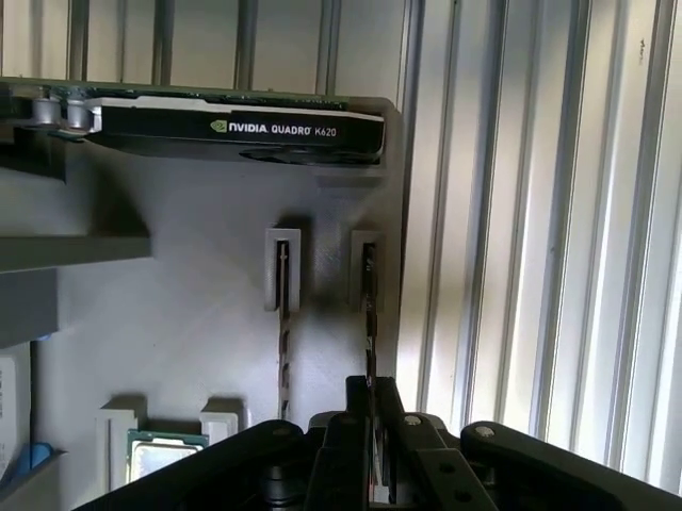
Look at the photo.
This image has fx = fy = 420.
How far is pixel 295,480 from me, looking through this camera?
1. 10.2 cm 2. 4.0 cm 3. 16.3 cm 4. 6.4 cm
1.
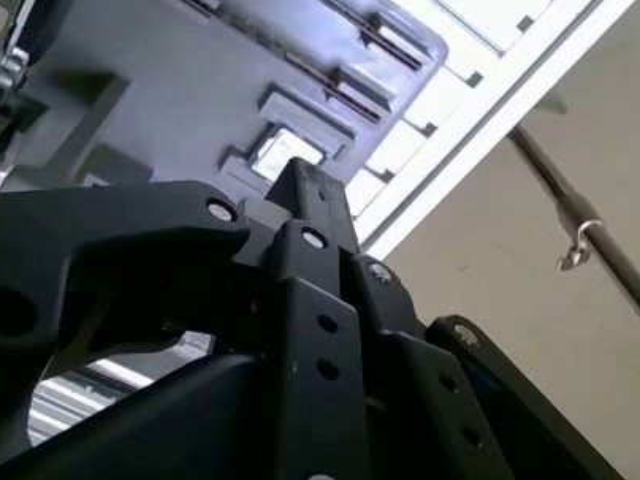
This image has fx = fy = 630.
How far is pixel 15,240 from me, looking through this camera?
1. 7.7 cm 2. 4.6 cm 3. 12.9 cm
1.
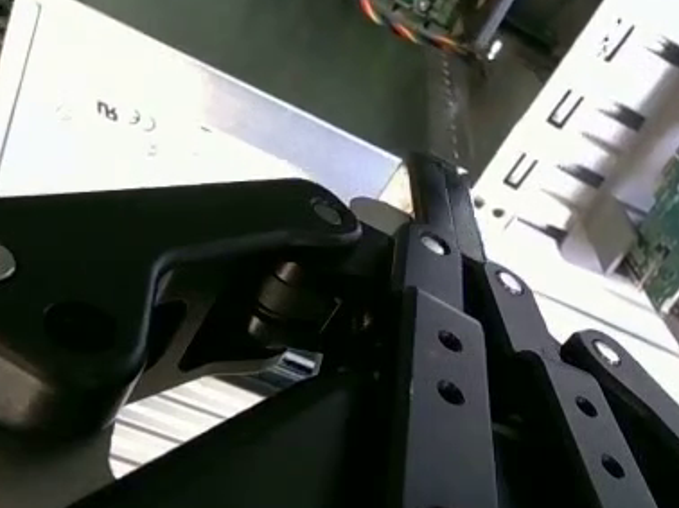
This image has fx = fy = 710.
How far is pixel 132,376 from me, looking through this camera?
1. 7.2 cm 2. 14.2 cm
1.
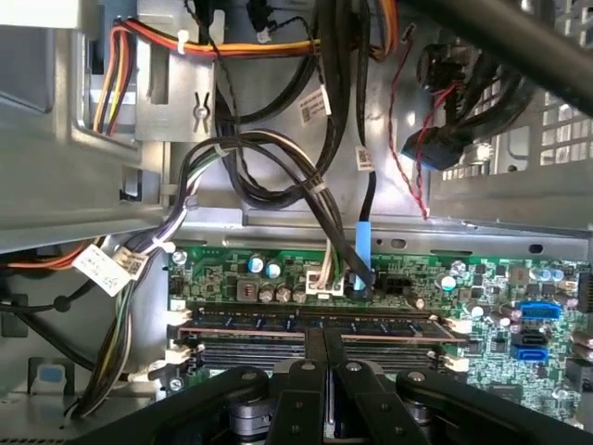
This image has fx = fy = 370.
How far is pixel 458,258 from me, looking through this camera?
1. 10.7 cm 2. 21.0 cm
2.
